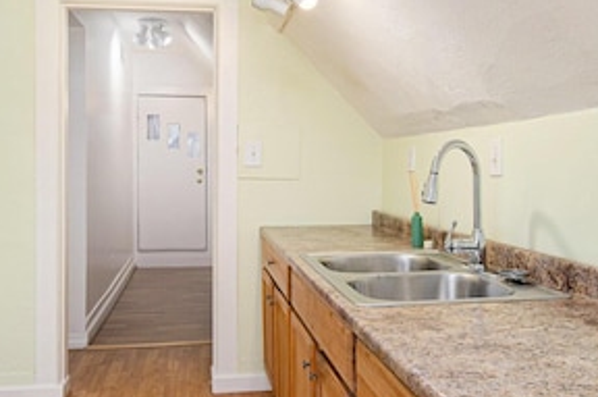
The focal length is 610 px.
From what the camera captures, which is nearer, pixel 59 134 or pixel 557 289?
pixel 557 289

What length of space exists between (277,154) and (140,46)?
3.97m

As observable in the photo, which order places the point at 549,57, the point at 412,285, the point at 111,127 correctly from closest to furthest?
1. the point at 549,57
2. the point at 412,285
3. the point at 111,127

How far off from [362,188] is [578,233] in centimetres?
164

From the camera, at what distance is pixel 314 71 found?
9.85 feet

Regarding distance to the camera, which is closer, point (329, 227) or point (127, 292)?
point (329, 227)

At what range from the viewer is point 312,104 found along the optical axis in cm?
301

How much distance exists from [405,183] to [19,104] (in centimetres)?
180

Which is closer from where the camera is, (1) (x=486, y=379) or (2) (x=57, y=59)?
(1) (x=486, y=379)

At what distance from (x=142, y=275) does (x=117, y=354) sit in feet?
8.64

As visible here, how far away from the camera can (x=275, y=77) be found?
9.74ft

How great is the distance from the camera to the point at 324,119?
9.92ft

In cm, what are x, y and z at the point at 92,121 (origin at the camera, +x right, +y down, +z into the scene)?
(-140, -52, 409)

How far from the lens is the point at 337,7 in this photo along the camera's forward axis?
2.13 meters

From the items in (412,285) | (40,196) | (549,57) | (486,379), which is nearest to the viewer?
(486,379)

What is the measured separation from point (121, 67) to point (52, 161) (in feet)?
10.2

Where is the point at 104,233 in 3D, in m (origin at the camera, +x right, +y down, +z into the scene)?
(-1.49, 0.27, 4.64)

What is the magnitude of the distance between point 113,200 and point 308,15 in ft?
10.7

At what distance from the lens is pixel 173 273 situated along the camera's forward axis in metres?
6.30

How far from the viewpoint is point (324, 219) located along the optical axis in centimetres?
303

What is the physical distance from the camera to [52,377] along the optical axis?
9.29ft

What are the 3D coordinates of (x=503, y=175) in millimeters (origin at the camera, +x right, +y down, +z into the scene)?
(620, -69, 1837)

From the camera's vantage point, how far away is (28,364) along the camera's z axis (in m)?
2.82
